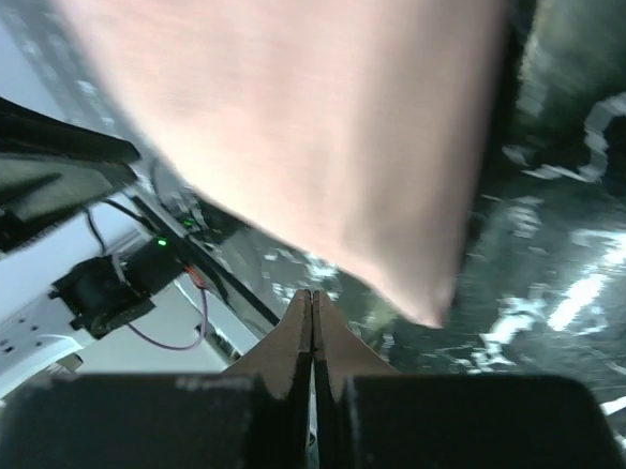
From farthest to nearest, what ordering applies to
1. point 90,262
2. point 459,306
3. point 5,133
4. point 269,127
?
1. point 90,262
2. point 5,133
3. point 459,306
4. point 269,127

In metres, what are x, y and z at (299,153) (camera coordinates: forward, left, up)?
(0.129, 0.004, 0.025)

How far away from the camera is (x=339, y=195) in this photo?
0.433ft

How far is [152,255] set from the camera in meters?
0.53

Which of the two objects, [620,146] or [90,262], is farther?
[90,262]

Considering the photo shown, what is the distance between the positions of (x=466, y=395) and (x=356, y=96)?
8.0 cm

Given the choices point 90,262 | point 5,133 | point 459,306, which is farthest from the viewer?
point 90,262

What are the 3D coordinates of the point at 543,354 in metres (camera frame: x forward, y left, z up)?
(0.133, -0.075, -0.039)

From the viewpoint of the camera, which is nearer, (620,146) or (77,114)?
(620,146)

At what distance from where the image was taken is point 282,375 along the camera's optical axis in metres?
0.08

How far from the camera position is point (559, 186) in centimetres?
9.2

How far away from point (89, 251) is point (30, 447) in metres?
0.91

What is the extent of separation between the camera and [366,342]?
9.4cm

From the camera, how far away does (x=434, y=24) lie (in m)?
0.08

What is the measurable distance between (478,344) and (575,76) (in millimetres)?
110

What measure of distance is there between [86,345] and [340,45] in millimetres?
506

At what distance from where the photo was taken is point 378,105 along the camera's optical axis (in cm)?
9.8

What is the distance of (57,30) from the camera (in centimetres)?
34.0

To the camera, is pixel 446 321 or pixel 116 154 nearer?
pixel 446 321

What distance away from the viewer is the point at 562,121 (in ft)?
0.27

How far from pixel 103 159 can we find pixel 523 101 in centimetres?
21.3

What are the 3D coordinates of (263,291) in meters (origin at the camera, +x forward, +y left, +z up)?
(0.385, 0.046, -0.053)

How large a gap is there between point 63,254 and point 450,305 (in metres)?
0.83
